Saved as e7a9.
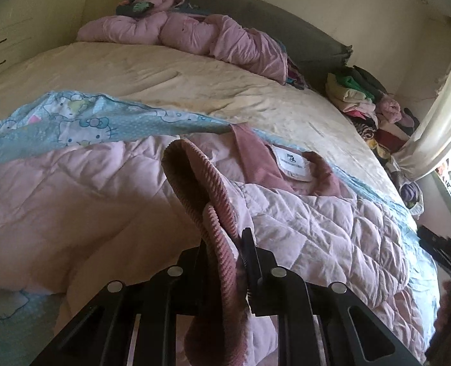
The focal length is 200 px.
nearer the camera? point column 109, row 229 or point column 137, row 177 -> point column 109, row 229
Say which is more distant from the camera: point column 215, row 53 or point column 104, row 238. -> point column 215, row 53
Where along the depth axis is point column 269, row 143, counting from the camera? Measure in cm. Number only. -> 36.7
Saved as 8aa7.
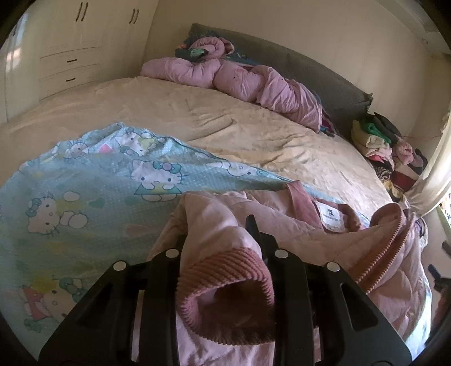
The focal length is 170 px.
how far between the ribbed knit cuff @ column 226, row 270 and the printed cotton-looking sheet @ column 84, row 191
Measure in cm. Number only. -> 28.3
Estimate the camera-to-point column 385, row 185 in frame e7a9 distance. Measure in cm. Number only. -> 61.4
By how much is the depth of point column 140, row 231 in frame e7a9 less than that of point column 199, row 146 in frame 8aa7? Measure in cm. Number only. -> 26.8
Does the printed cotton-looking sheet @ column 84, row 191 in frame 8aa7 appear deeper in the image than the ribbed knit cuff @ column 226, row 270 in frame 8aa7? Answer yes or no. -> Yes.
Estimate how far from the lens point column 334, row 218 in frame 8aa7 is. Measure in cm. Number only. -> 31.5
